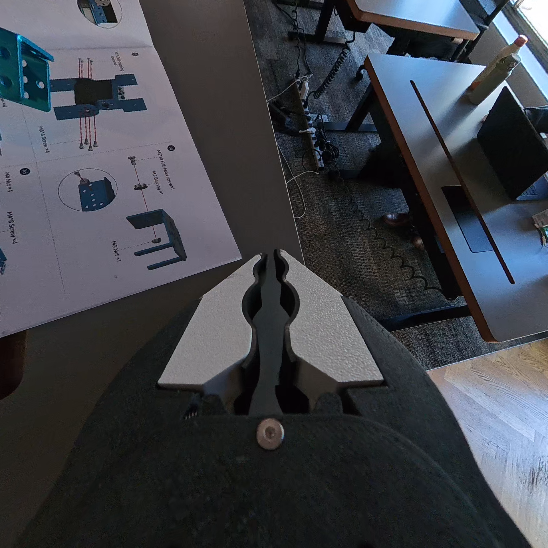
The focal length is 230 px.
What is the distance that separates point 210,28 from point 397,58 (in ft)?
4.015

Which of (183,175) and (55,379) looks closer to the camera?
(55,379)

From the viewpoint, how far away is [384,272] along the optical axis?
55.56 inches

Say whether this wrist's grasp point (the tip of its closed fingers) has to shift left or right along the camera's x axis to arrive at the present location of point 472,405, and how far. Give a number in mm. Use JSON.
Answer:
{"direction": "right", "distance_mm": 1102}

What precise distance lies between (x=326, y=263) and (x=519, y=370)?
1.356 meters

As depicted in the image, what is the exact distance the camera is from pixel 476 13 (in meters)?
1.507

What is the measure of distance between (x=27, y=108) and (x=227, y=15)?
0.208 m

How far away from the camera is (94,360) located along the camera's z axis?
0.121 metres

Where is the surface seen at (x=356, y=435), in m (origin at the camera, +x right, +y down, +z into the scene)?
(0.018, 0.035, 0.050)

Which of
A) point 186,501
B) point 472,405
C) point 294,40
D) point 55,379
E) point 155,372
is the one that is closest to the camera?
point 186,501

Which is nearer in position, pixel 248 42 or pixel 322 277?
pixel 248 42

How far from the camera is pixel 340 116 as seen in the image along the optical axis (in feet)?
5.912

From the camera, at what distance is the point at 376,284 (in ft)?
4.503

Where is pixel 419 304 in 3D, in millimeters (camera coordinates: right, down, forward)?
(878, 187, 1388)

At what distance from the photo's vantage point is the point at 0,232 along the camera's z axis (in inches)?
5.14

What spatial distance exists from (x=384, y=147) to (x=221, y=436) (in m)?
1.185

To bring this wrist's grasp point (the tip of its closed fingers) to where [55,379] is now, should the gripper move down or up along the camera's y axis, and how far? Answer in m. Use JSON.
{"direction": "down", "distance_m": 0.066}

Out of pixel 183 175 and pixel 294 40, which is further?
pixel 294 40

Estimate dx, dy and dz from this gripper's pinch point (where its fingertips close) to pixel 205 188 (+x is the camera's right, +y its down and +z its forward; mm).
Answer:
(-48, -49, 13)

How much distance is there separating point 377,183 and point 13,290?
187.0cm

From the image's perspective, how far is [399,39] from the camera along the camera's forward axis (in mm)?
1229

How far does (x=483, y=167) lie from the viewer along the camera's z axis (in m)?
0.881

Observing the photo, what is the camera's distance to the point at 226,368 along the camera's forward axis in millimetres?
68

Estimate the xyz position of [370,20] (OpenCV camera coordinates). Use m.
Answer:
(0.452, -1.191, 1.082)

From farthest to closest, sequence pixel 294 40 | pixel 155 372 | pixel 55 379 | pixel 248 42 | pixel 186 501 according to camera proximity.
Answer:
pixel 294 40, pixel 248 42, pixel 55 379, pixel 155 372, pixel 186 501

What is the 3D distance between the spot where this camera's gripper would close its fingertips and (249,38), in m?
0.236

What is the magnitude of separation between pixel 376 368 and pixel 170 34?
30.8 centimetres
